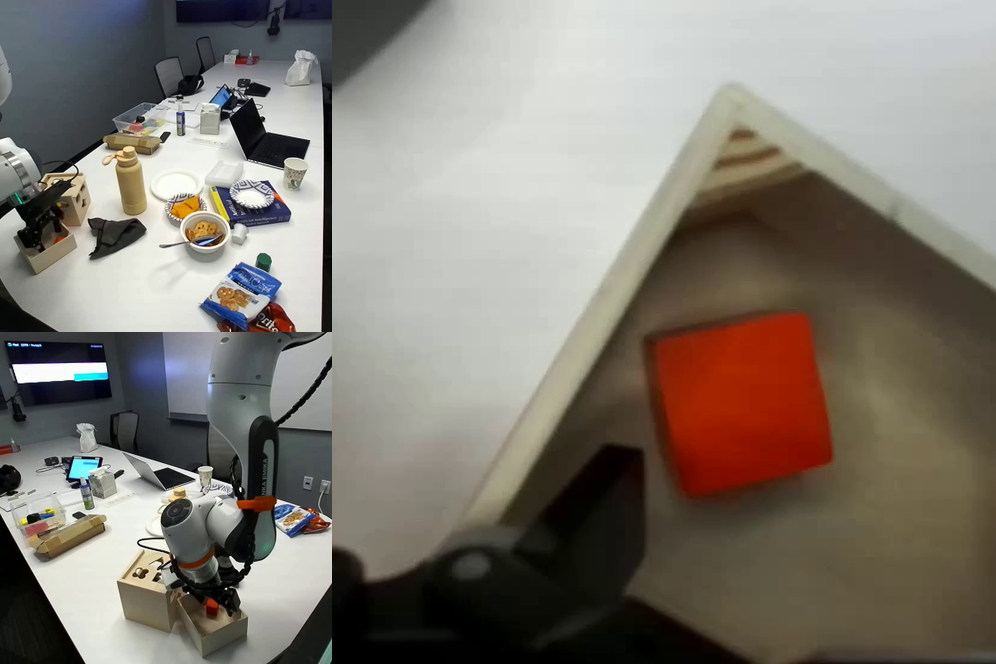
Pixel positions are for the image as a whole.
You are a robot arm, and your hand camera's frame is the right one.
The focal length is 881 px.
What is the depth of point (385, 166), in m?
0.182
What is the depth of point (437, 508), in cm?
18.9
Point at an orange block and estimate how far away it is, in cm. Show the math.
Location: (740, 403)
Edges: (654, 420), (824, 389)
Span in the image = sqrt((824 - 654)^2 + (420 - 389)^2) = 173 px
True span ≈ 3.5 cm
Depth = focal length * true span / span in the image = 881 * 3.5 / 173 = 17.8 cm
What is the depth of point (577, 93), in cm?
18.6
